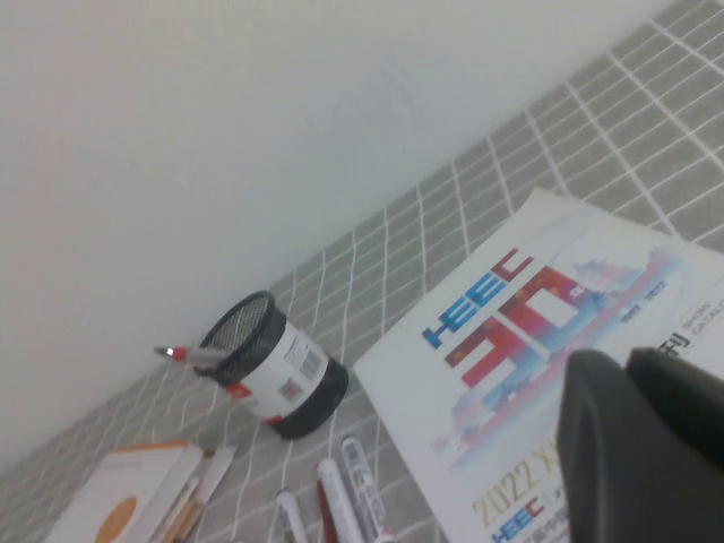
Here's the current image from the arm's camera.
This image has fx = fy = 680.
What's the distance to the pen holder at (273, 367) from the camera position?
The depth is 54.1 centimeters.
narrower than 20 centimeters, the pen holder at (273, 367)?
yes
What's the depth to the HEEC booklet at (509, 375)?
41.1 centimeters, roughly.
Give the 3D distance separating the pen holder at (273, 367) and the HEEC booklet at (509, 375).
20.4 centimeters
